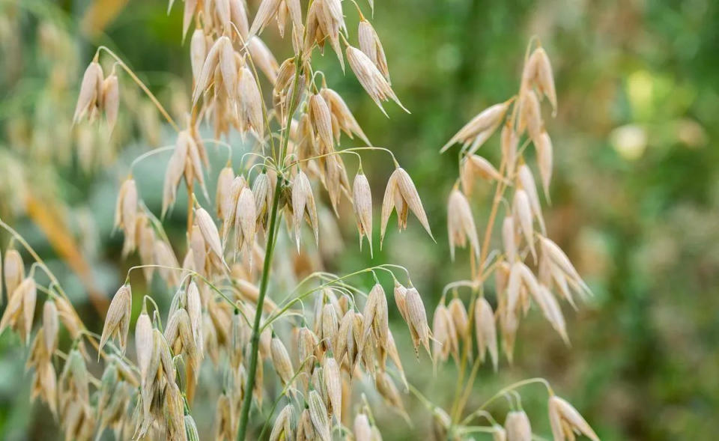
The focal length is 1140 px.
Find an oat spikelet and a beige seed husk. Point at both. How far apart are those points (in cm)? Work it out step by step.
Oat spikelet: at (362, 207), depth ~ 32.7 cm
Beige seed husk: at (303, 206), depth ~ 31.1 cm
Offset in the image plane ~ 1.6 cm
Depth offset = 32.7 - 31.1 = 1.6 cm
Straight-line distance = sqrt(offset in the image plane**2 + depth offset**2) = sqrt(1.6**2 + 1.6**2) = 2.3 cm
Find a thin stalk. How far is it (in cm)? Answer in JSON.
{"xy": [267, 267], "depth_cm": 31.9}
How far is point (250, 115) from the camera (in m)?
0.32
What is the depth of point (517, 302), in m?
0.38
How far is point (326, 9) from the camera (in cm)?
30.9
